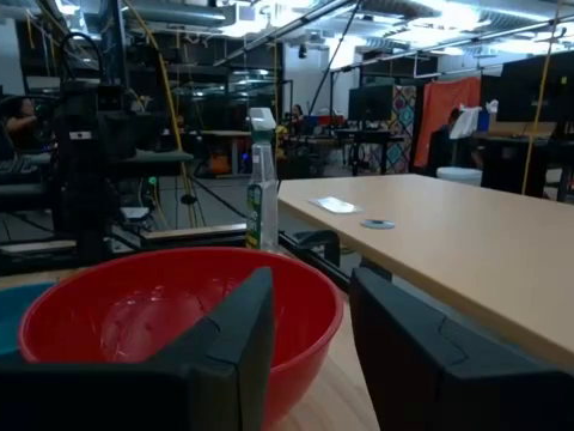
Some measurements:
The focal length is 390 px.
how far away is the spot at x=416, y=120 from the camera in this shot The depth is 3.472 meters.
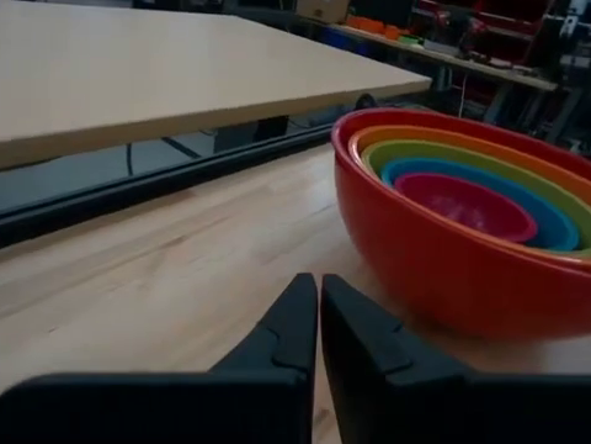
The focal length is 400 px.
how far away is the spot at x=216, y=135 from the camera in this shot The depth is 0.531 meters.
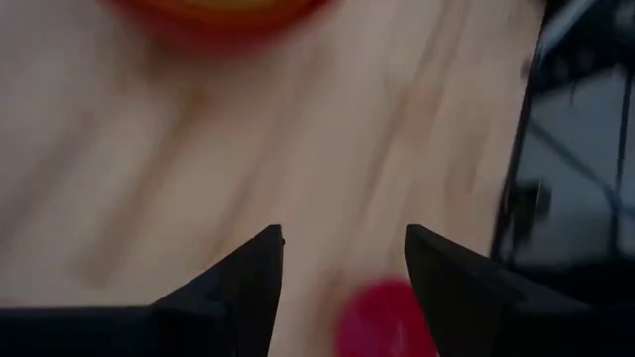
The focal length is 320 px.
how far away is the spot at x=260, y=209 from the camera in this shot The depth is 0.334 meters.
